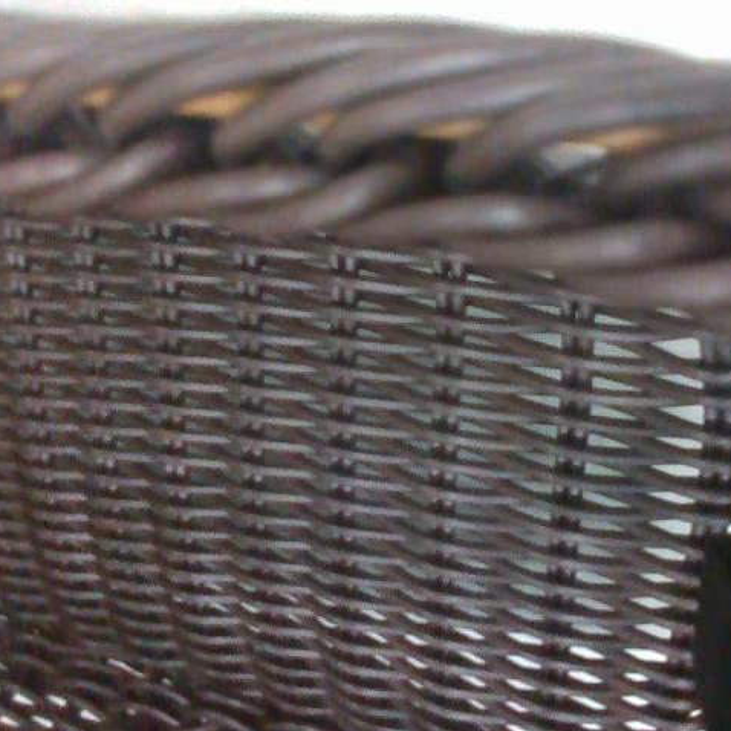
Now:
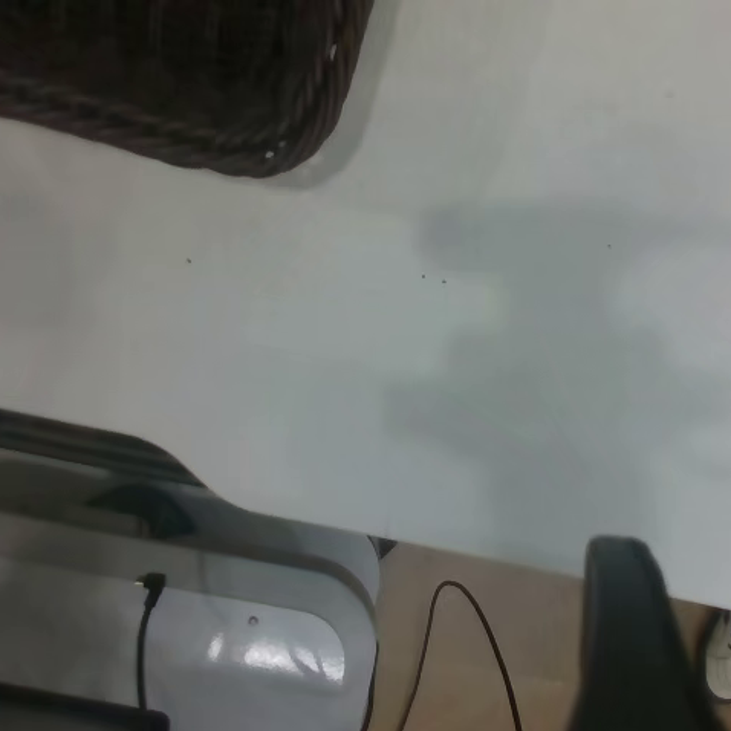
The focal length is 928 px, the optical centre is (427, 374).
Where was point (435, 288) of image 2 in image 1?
out of view
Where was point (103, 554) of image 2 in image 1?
out of view
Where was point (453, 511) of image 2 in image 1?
out of view
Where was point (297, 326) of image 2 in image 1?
out of view
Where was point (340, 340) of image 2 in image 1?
out of view
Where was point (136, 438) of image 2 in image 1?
out of view
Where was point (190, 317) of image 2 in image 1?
out of view
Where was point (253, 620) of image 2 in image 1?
out of view
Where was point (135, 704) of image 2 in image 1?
out of view
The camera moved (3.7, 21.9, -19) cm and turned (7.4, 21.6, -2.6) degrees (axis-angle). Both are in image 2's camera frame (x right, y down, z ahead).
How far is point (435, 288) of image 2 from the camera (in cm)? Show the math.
In image 1: out of view, so can't triangulate
Estimated depth ≈ 43.6 cm
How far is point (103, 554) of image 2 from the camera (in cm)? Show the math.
In image 1: out of view, so can't triangulate
Estimated depth ≈ 76.9 cm
